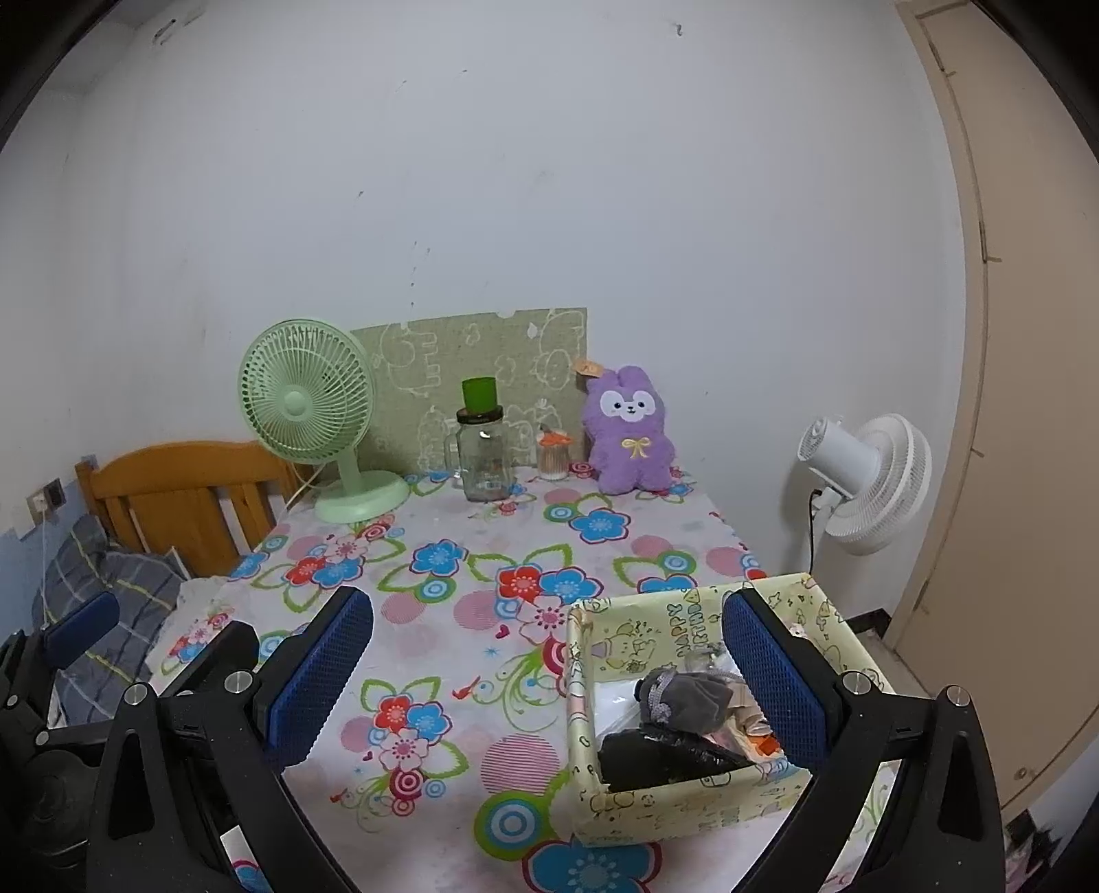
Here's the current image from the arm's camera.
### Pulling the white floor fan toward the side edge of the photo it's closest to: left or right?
right

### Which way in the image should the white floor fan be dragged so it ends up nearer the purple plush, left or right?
left

